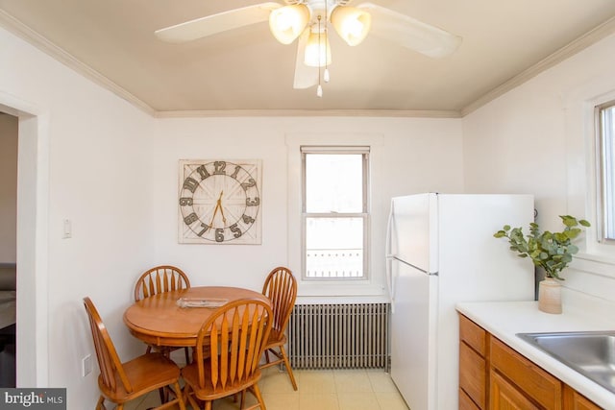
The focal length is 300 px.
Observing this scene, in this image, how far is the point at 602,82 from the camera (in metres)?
1.56

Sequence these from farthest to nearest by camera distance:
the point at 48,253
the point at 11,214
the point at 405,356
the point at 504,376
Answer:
the point at 11,214 → the point at 405,356 → the point at 48,253 → the point at 504,376

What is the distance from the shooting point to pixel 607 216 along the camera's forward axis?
1604 millimetres

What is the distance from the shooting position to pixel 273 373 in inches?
103

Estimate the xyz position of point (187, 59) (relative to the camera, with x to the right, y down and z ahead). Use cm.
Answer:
(-73, -89, 183)

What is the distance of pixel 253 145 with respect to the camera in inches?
112

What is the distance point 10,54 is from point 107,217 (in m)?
1.09

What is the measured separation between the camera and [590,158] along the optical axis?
1.65 metres

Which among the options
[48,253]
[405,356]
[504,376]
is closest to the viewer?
[504,376]

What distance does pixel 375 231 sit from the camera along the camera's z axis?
2.84m

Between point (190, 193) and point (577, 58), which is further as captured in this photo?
point (190, 193)

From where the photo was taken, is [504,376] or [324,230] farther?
[324,230]

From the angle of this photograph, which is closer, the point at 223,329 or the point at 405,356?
the point at 223,329

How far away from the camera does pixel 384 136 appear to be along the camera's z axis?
2852 mm

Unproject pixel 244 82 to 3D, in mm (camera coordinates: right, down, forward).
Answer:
(-458, -895, 2184)

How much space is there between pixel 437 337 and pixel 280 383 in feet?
4.55

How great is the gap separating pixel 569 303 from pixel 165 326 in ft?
7.72

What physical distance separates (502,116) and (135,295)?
10.5ft

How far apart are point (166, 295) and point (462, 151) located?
2.94 meters

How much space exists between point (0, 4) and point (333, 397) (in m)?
3.03

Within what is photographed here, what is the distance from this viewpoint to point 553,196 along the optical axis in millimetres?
1870

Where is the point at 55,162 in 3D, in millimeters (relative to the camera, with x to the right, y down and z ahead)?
(-1471, -246, 1749)

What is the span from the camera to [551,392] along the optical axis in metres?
1.15
